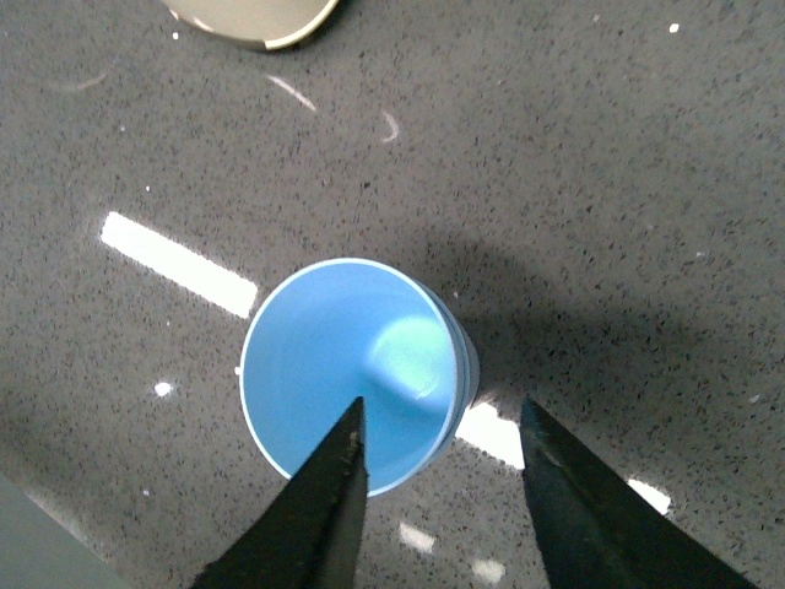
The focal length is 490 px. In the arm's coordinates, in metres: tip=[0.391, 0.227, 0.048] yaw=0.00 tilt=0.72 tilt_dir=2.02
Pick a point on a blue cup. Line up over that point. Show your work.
Blue cup: at (301, 358)
Going straight down, the gripper lands at: (513, 381)
Offset right in the image ~ -0.077 m
Offset up in the image ~ 0.009 m
Image right, in the arm's axes = (cos(yaw), sin(yaw)) = (cos(0.00), sin(0.00)) = (1.000, 0.000)
Image up, in the arm's axes = (-sin(yaw), cos(yaw)) = (0.000, 1.000)
Move = offset right * image right + offset up * image up = -0.077 * (1.000, 0.000) + 0.009 * (0.000, 1.000) = (-0.077, 0.009) m
New position = tip + move = (0.391, 0.227) + (-0.077, 0.009) = (0.314, 0.236) m
Length of the move = sqrt((-0.077)**2 + 0.009**2) = 0.078 m
Lined up before moving (within 0.02 m)? 0.078 >= 0.02, so no
